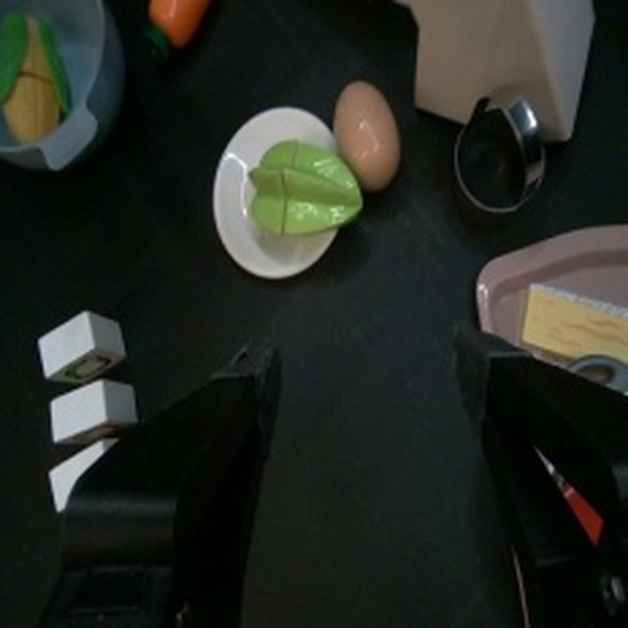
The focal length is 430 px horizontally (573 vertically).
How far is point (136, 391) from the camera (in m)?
0.297
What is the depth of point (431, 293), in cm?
28.8
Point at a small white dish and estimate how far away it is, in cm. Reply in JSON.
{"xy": [258, 250], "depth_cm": 29.6}
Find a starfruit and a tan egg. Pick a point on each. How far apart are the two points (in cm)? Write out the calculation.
Starfruit: at (301, 188), depth ≈ 26.4 cm
Tan egg: at (366, 136), depth ≈ 26.7 cm
Gap across the image ≈ 4.7 cm
Depth gap = 26.7 - 26.4 = 0.3 cm
Straight-line distance = √(gap across the image² + depth gap²) = √(4.7² + 0.3²) = 4.7 cm
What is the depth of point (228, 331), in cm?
29.7
